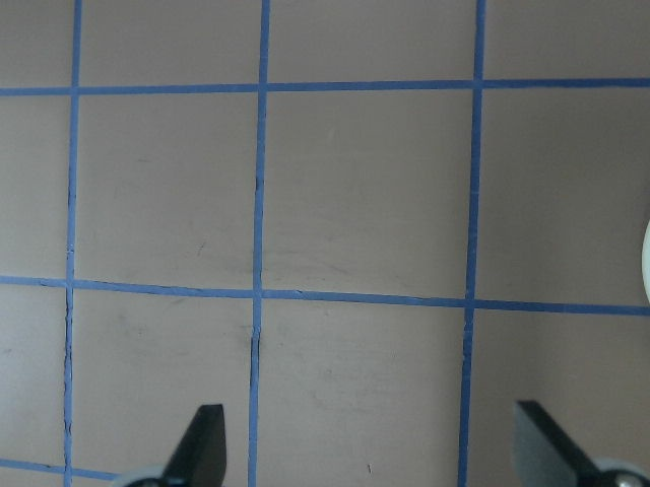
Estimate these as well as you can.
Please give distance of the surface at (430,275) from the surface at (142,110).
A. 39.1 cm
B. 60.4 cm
A

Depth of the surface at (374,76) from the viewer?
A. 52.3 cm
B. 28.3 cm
A

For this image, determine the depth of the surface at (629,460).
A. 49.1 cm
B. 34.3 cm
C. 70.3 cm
A

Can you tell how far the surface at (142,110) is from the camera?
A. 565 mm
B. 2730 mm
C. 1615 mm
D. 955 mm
A

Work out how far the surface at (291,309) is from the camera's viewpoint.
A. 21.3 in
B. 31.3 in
A

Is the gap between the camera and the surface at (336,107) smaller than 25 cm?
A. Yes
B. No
B

